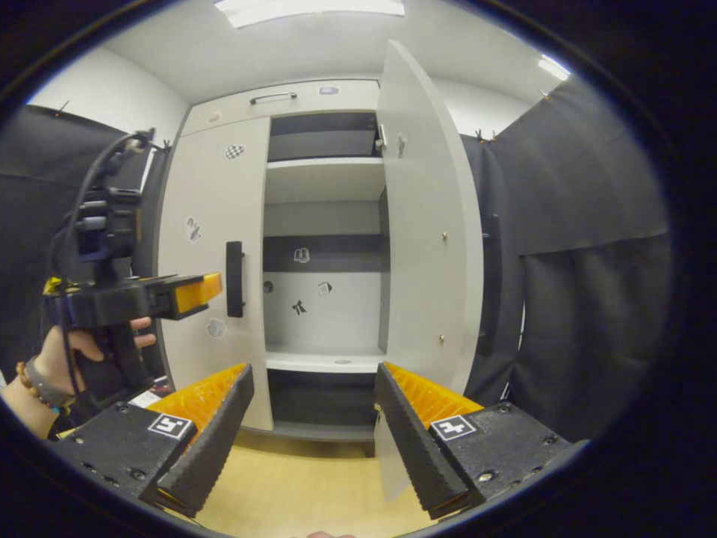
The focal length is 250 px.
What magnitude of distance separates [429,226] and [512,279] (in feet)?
3.175

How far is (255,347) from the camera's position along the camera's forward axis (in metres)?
0.393

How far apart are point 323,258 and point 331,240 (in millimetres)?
64

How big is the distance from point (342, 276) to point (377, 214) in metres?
0.232

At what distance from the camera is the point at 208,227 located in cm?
38.3

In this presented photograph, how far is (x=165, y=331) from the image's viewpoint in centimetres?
37.6

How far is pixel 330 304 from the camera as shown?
0.708 metres

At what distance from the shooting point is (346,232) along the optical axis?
2.269 feet

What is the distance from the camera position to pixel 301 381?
70.1cm

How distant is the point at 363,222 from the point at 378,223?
0.144ft

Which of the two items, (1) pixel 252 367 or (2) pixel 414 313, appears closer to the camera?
(2) pixel 414 313

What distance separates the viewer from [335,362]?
1.546 feet

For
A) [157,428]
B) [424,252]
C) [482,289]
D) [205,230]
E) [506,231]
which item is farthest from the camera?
[506,231]

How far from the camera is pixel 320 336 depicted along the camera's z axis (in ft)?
2.325

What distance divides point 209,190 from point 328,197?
0.327 meters

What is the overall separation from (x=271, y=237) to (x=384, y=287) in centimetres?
38.0

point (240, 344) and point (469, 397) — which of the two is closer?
point (240, 344)

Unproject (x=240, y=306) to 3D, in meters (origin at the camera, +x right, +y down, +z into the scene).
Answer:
(-0.192, 0.071, 0.355)

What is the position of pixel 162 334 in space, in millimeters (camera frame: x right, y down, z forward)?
(-423, 166, 376)

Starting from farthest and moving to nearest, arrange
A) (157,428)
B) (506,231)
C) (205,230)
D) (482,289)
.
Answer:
(506,231) → (205,230) → (482,289) → (157,428)

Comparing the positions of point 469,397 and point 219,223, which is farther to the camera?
point 469,397

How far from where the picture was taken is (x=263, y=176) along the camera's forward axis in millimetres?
394

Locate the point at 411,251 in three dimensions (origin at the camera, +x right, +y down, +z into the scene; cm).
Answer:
(6.8, -2.5, 30.0)
